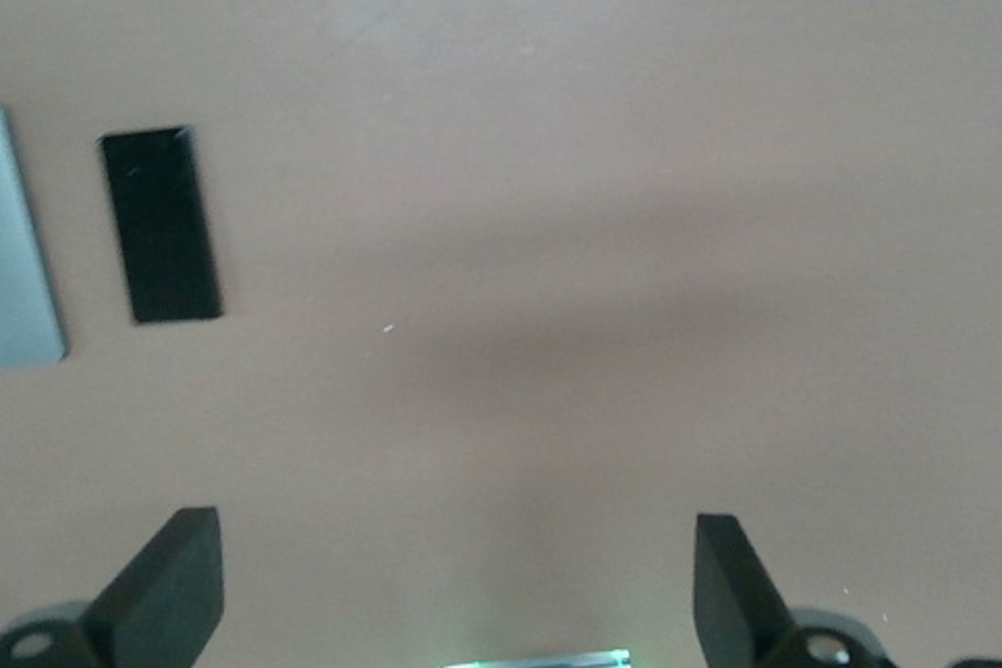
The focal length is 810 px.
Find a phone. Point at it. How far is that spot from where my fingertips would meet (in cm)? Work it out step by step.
Where the fingertips would meet: at (466, 532), depth ≈ 16.4 cm
Phone: at (148, 164), depth ≈ 63.3 cm
Forward = object depth - fingertip depth = 63.3 - 16.4 = 46.9 cm
Right of the fingertips ≈ -28.3 cm
Down from the fingertips ≈ -11.9 cm
Total distance = √(forward² + right² + down²) = √(46.9² + (-28.3)² + (-11.9)²) = 56.1 cm
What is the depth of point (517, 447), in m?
0.685
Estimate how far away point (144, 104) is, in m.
0.627
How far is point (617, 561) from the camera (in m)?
0.706
